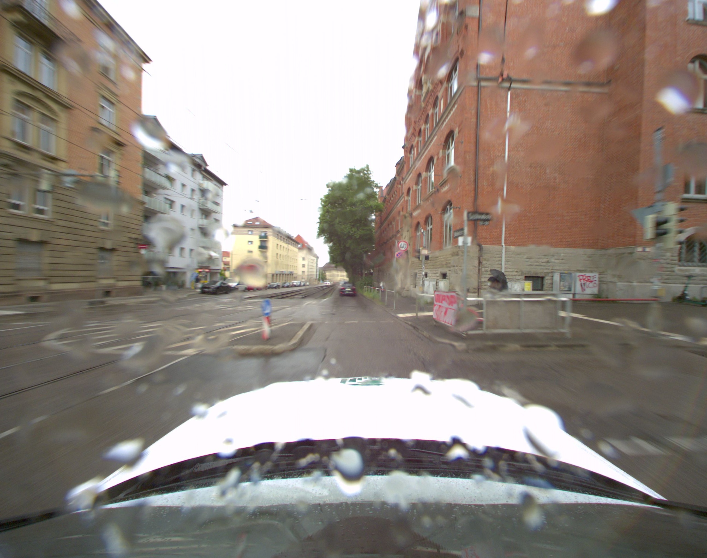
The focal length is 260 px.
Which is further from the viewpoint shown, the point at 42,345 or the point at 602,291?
the point at 602,291

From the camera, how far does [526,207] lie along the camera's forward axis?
14.0 meters

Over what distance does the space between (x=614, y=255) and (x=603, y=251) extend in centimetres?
60

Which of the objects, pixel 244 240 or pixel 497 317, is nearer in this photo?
pixel 497 317

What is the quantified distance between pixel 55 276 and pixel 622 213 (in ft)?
104

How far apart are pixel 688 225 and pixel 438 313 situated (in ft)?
48.4

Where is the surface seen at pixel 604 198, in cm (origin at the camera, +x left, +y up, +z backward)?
(-1307, 414, -1402)

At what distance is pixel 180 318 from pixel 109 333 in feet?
9.63

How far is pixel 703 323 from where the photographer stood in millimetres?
7948

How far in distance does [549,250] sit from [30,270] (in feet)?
93.9

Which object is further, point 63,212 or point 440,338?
point 63,212

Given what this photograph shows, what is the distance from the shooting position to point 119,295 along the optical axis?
2039 centimetres

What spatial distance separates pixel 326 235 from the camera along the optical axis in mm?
51037

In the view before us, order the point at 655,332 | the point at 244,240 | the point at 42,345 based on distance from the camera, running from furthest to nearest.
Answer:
the point at 244,240 > the point at 655,332 > the point at 42,345

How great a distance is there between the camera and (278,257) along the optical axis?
7791 centimetres

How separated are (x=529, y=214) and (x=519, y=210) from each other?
57 centimetres

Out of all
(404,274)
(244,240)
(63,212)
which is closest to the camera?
(63,212)

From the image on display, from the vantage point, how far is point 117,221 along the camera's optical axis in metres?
20.1

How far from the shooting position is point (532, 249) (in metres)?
14.0

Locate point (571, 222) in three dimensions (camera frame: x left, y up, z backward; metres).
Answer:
(-11.37, 2.88, -14.11)

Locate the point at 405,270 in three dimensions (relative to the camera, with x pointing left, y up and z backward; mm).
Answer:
(-4960, 761, -27762)

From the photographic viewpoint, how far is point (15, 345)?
5.87 metres

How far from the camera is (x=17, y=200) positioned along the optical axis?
46.6 feet
